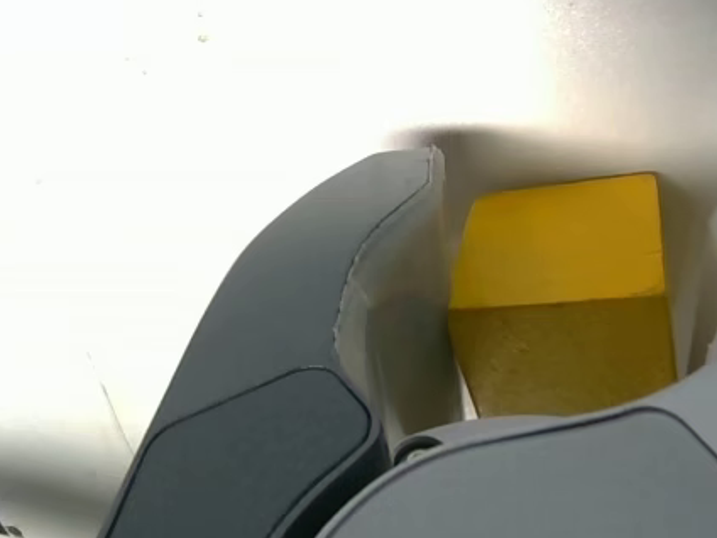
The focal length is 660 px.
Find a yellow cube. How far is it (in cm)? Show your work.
Position in the image: (558, 313)
Endpoints: (451, 309), (665, 288)
Apparent span = √((665 − 451)² + (309 − 288)²) = 215 px
True span ≈ 3.7 cm
Distance from the camera = focal length × true span ÷ apparent span = 660 × 3.7 ÷ 215 = 11.4 cm
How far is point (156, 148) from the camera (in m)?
0.17
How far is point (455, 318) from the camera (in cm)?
12.1
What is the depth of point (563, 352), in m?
0.12
